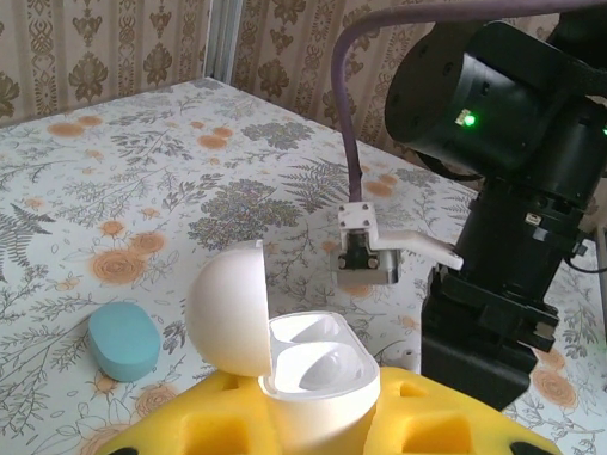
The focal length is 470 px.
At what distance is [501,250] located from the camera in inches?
9.75

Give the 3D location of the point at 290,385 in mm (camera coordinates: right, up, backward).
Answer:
(-2, -27, -79)

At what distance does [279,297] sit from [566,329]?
0.309 metres

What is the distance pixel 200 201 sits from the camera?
0.521m

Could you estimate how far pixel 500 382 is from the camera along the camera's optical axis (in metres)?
0.238

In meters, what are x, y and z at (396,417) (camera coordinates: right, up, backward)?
(0.014, -0.029, -0.070)

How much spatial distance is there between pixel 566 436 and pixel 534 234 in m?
0.226

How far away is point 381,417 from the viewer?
7.1cm

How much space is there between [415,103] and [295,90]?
0.677 meters

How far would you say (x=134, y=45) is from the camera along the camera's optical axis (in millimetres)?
725

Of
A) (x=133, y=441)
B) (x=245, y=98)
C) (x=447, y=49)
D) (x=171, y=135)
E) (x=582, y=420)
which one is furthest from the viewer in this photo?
(x=245, y=98)

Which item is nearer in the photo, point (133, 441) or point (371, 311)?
point (133, 441)

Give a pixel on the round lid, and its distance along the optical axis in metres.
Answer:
(227, 307), 0.073 metres

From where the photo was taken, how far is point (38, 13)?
0.571 meters

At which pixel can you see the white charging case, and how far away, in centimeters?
(317,382), 8.1 centimeters

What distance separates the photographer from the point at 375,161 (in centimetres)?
71.9

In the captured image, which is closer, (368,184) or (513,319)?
(513,319)

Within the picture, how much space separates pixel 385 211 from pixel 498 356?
366 mm

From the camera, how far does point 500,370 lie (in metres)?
0.239
